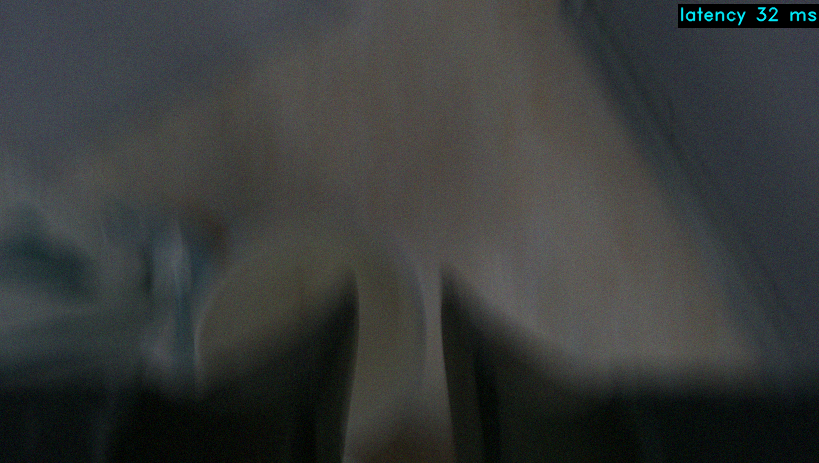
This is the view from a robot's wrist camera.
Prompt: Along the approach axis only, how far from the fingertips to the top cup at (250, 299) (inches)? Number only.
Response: 0.9

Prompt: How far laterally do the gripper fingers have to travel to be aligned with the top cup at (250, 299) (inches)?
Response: 2.8 left

